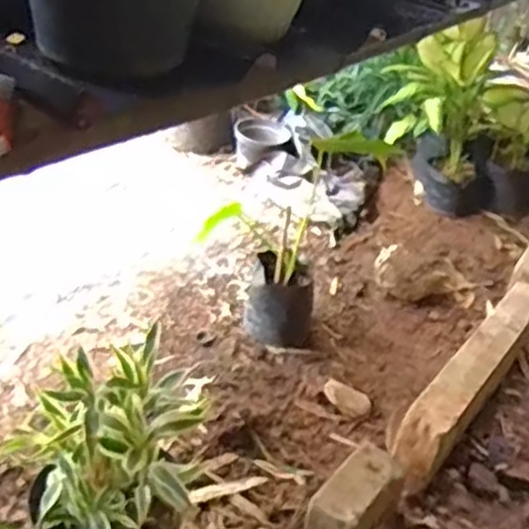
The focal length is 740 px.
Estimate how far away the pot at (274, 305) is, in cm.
163.0
